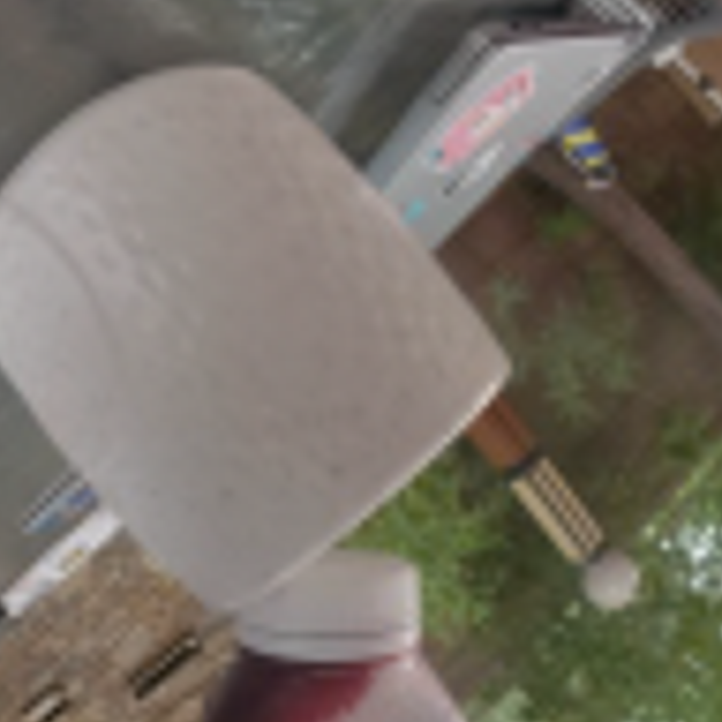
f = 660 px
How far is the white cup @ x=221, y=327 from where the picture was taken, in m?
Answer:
I'd estimate 0.126m.
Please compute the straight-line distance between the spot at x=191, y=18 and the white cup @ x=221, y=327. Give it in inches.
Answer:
Around 3.3in, point to point.
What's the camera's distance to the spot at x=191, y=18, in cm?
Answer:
Somewhere near 14.4cm.
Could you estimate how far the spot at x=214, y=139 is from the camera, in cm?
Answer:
It's about 13.7cm away.
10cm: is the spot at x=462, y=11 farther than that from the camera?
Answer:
Yes
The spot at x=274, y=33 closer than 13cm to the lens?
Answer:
No
